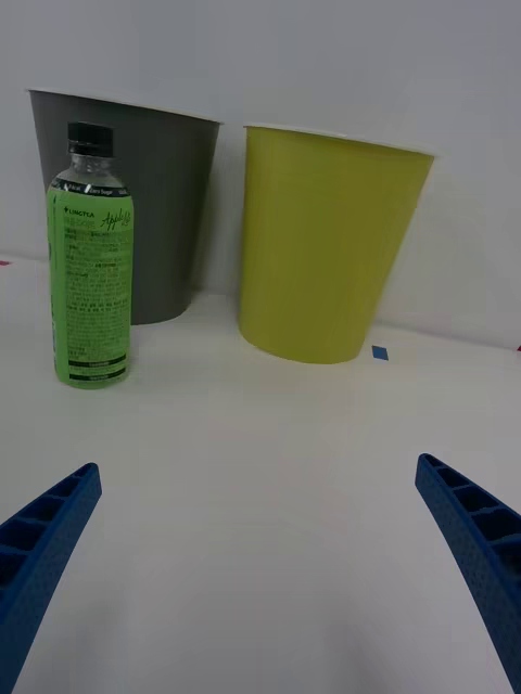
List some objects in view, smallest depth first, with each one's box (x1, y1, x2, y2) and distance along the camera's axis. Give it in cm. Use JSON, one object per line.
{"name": "green plastic bottle", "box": [47, 123, 134, 389], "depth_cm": 29.9}
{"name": "yellow bin", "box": [240, 126, 434, 363], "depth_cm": 40.0}
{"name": "dark gray bin", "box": [29, 90, 220, 324], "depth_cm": 41.1}

